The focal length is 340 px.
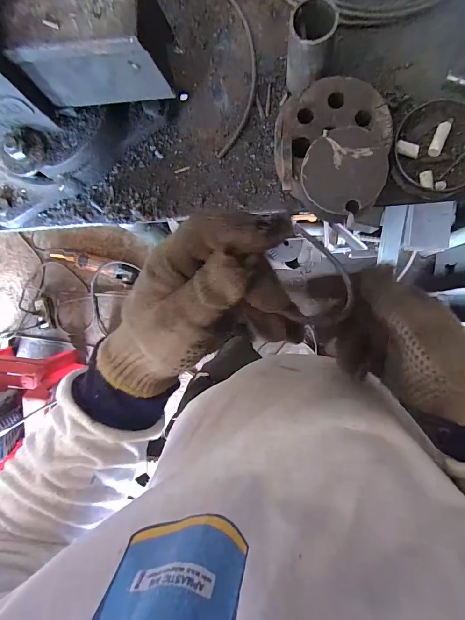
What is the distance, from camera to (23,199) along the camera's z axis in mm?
387

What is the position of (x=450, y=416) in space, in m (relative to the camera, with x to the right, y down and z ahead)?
(0.163, 0.079, 0.249)

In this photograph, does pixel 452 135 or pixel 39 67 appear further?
pixel 452 135

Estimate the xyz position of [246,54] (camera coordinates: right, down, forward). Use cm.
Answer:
(1.5, -27.8, 37.5)

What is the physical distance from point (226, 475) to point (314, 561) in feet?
0.231

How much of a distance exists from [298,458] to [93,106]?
37.1cm

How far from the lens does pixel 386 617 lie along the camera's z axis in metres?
0.156

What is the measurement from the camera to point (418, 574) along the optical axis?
0.175 m

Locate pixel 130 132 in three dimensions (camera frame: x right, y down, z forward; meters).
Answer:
(-0.113, -0.195, 0.381)

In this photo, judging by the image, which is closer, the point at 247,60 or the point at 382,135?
the point at 382,135

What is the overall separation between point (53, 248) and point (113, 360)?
1.304 metres

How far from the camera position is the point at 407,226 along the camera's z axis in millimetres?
936

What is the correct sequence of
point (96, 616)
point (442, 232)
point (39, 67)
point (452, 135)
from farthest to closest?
point (442, 232) > point (452, 135) > point (39, 67) > point (96, 616)

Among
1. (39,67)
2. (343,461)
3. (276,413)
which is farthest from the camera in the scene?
(39,67)

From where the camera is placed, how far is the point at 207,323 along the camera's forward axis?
0.204 meters

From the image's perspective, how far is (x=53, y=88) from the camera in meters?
0.307

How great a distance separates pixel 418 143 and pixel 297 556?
38.1 cm

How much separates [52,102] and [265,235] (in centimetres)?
28.0

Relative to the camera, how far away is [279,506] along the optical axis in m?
0.204

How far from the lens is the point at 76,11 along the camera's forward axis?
0.261 metres

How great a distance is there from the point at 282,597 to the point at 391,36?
486 mm

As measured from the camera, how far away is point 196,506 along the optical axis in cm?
20.6
